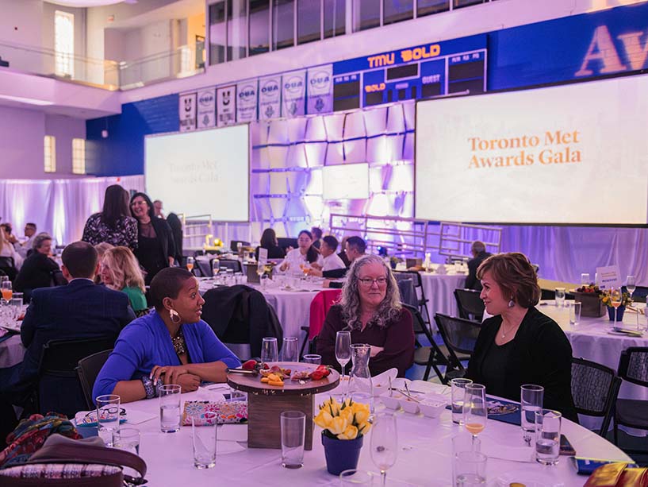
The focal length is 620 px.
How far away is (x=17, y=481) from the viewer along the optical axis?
105 centimetres

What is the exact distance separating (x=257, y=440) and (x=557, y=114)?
9.30m

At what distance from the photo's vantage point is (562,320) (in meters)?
4.40

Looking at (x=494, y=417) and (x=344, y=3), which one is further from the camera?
(x=344, y=3)

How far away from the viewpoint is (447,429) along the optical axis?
2.10m

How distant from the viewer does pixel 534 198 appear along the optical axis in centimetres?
1031

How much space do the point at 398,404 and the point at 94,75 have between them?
18.9 m

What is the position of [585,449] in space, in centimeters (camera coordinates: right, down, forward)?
(79, 62, 189)

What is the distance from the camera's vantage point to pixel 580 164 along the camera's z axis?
31.9 feet

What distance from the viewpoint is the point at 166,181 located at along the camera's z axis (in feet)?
56.1

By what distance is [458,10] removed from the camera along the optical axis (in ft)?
37.7

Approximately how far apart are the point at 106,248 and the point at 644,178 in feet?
25.2

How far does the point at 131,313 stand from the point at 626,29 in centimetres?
928

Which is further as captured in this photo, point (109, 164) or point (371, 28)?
point (109, 164)

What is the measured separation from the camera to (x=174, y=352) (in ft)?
8.71

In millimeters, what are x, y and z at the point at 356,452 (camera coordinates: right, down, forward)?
(88, 564, 1684)

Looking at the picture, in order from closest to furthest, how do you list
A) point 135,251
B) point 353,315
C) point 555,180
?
1. point 353,315
2. point 135,251
3. point 555,180

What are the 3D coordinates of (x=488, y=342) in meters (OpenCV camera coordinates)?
(0.78, 0.47, 2.95)

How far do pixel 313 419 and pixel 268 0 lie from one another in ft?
48.9

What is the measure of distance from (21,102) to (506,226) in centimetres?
1378

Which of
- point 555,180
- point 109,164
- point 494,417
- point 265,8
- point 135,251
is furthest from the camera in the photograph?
point 109,164

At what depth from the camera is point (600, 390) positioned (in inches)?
111

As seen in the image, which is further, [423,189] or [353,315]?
[423,189]
